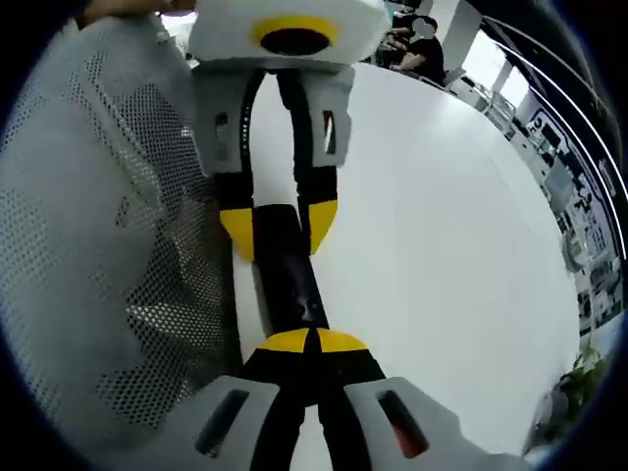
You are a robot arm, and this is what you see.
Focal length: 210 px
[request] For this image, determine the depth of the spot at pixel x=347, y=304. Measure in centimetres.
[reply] 15 centimetres
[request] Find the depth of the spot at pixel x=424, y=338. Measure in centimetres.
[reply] 15 centimetres
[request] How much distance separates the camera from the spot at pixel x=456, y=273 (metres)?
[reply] 0.18 metres
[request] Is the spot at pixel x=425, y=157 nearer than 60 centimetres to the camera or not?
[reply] yes
